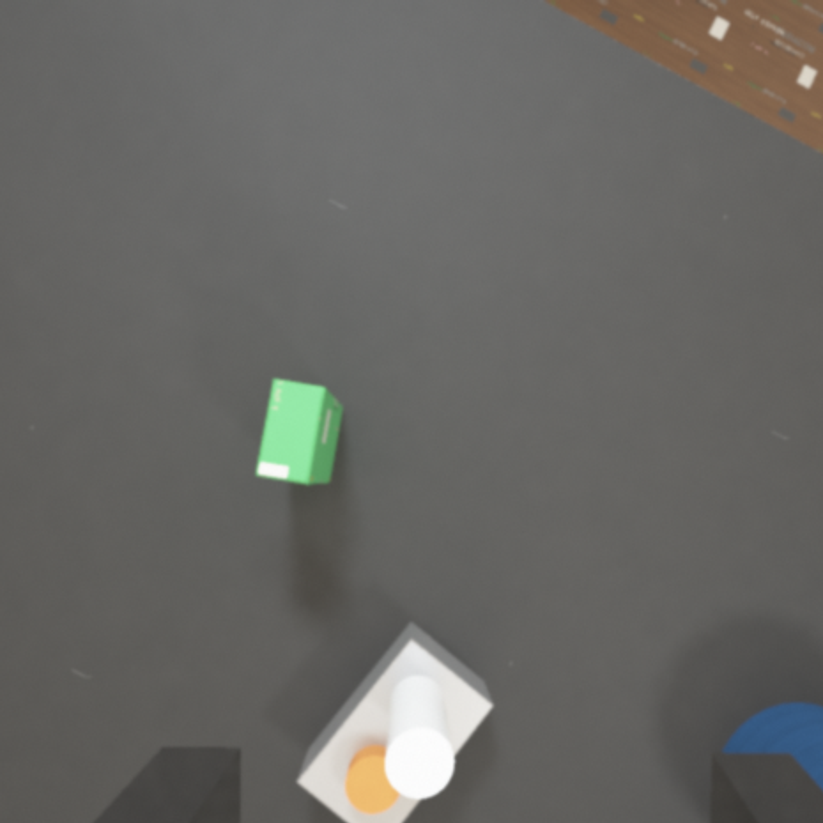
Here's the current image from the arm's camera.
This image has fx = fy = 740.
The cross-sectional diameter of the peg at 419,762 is 19 millimetres.
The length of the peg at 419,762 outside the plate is 56 millimetres.
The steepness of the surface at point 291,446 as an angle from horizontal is 0°.
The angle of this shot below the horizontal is 85°.
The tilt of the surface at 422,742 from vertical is 90°.
